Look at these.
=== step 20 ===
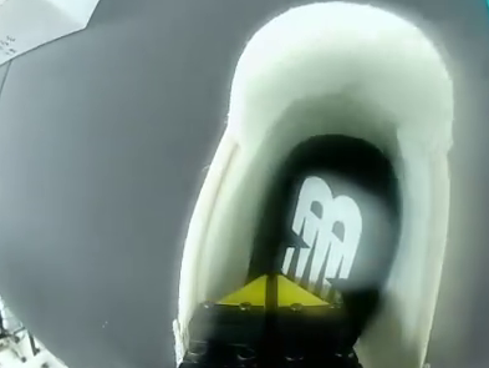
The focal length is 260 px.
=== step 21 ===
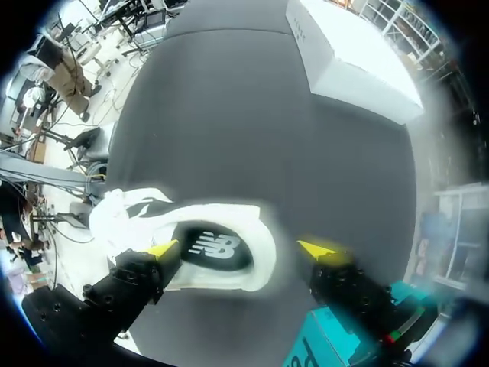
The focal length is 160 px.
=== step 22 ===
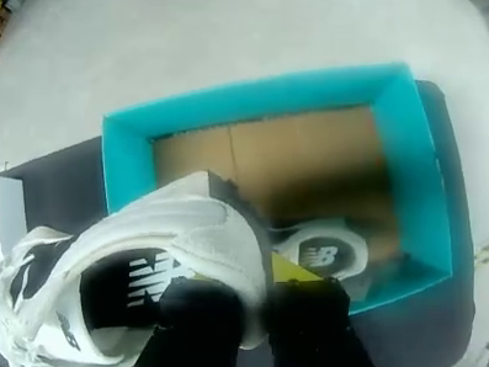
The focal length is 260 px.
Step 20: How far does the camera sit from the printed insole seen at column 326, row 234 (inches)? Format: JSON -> {"estimate_in": 3.9}
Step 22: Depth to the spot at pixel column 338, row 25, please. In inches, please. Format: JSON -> {"estimate_in": 47.8}
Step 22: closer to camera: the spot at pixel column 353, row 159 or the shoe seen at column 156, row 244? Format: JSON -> {"estimate": "shoe seen at column 156, row 244"}
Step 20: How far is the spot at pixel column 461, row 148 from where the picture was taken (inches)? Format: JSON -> {"estimate_in": 4.9}
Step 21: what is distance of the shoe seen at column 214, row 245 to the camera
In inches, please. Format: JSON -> {"estimate_in": 6.8}
